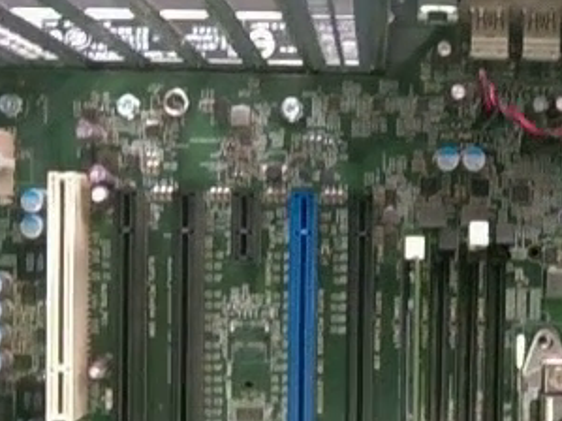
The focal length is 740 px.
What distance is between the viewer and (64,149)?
0.927 feet

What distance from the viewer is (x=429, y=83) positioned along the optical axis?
0.877 ft

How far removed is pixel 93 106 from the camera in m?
0.282

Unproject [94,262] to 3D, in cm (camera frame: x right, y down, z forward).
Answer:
(-6.6, 1.9, 28.0)

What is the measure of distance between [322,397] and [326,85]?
0.372 feet

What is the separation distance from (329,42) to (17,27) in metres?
0.091

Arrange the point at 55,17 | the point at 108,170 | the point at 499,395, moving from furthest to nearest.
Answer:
the point at 108,170 > the point at 499,395 > the point at 55,17

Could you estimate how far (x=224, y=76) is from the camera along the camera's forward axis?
0.908 feet

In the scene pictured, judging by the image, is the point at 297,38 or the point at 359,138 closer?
the point at 297,38

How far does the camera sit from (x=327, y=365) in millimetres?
269

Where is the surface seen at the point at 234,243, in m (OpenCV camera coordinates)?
(-0.016, 0.012, 0.263)

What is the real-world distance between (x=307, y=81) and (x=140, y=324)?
0.347ft

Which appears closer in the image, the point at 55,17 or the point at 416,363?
the point at 55,17

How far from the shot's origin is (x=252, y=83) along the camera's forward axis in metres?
0.275

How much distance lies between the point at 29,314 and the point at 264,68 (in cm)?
12.3

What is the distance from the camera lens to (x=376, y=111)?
269 mm

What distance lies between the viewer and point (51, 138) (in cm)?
28.3

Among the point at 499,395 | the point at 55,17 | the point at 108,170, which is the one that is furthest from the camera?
the point at 108,170

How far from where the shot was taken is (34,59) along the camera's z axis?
271 millimetres

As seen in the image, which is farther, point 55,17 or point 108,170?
point 108,170

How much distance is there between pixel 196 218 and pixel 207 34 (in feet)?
0.220

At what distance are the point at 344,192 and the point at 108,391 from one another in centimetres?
11.2

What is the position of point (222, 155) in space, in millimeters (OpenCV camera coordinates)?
(-20, -20, 276)
